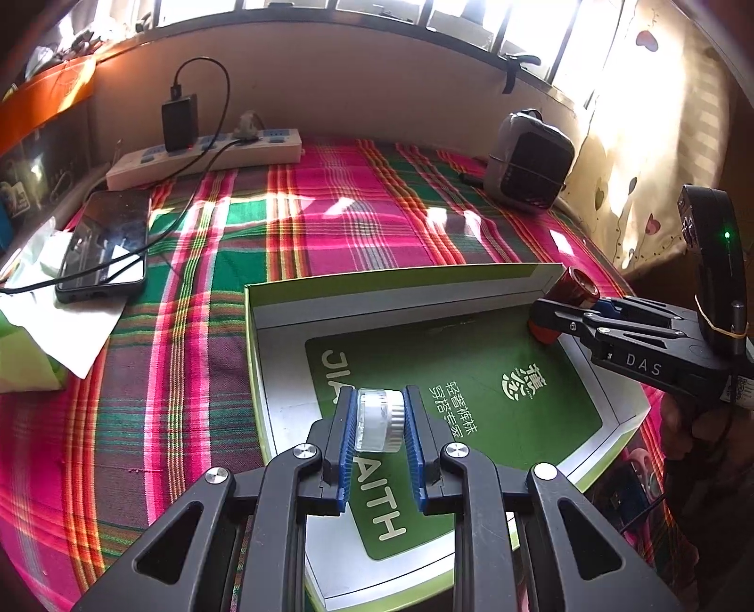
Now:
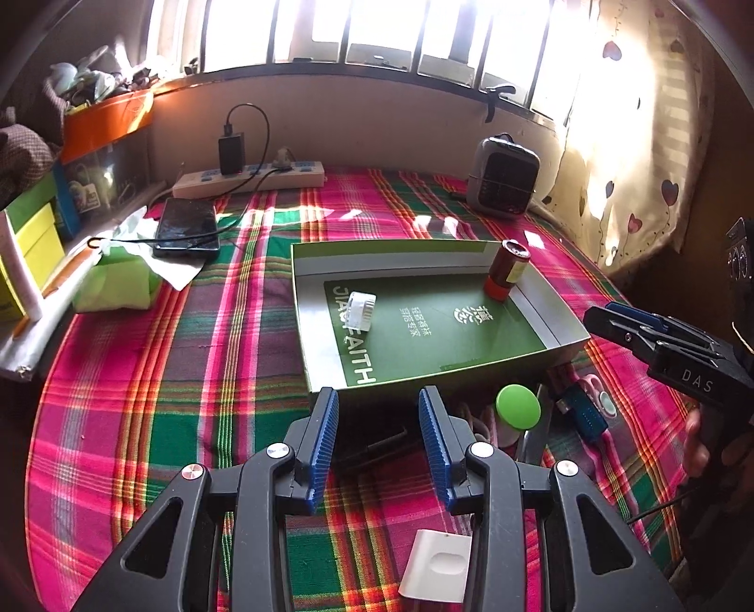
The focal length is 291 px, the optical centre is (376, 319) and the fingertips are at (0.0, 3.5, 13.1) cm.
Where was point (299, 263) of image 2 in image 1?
[264, 313]
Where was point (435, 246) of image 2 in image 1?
[468, 274]
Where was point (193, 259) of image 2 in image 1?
[110, 300]
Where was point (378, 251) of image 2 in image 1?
[391, 286]
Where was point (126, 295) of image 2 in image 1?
[28, 374]
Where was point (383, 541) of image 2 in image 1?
out of view
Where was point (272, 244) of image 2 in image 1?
[222, 265]
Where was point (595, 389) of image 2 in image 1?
[646, 469]
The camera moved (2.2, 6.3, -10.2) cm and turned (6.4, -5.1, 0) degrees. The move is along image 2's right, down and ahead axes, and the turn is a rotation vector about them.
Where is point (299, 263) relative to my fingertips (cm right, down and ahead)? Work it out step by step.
Match in image 1: (264, 313)
Lens distortion: small
Without the rotation = (264, 313) rotated by (-6.4, 5.1, 0) degrees = (292, 345)
Disparity in y = 345 - 263 = 82 px
Pixels from centre = 345 - 319 = 26 px
Depth = (focal length * move down - pixels from centre * move ahead) / disparity = (291 * 6.3 - 26 * (-10.2)) / 82 = (1833.3 - (-265.2)) / 82 = 2098.5 / 82 = 25.6 cm
Right of the camera ≈ -7.0 cm
Down from the camera ≈ -5.2 cm
From the fingertips = (right, down, depth) - fingertips = (-7.0, -5.2, 25.6) - (0.0, 3.5, 13.1) = (-7.0, -8.7, 12.5) cm
Would closing now pinch that exact spot? no
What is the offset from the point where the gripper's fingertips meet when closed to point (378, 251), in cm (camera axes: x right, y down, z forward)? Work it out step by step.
Match in image 1: (391, 286)
Lens distortion: small
Without the rotation = (391, 286) rotated by (-6.4, 5.1, 0) degrees = (417, 319)
Disparity in y = 319 - 251 = 68 px
Pixels from centre = 319 - 319 = 0 px
Depth = (focal length * move down - pixels from centre * move ahead) / disparity = (291 * 6.3 - 0 * (-10.2)) / 68 = (1833.3 - 0) / 68 = 1833.3 / 68 = 27.0 cm
Right of the camera = (x - centre x) * depth / focal length = (378 - 376) * 27.0 / 291 = 0.2 cm
Down from the camera = (y - centre y) * depth / focal length = (251 - 319) * 27.0 / 291 = -6.3 cm
From the fingertips = (right, down, depth) - fingertips = (0.2, -6.3, 27.0) - (0.0, 3.5, 13.1) = (0.2, -9.8, 13.9) cm
Would closing now pinch that exact spot? no
